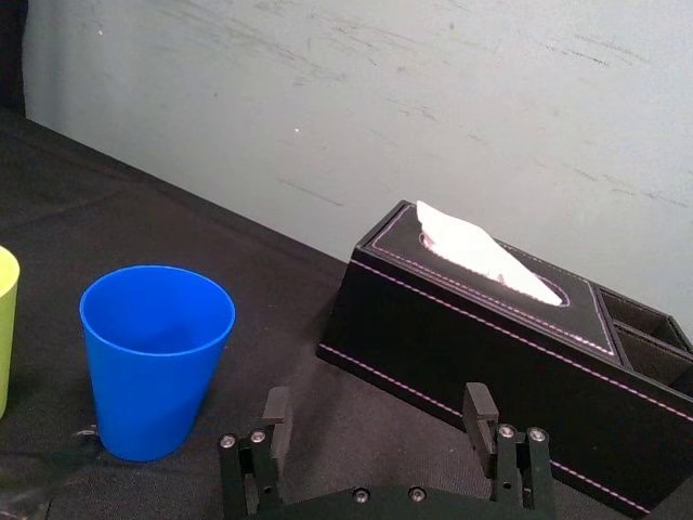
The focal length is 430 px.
Measured from the camera, pixel (335,24) is 61.0 centimetres away.
The direct distance between pixel (374,113) and pixel (335,24) works out to 13.5 centimetres.
From where the picture was taken, pixel (218,414) is about 24.8 centimetres away.
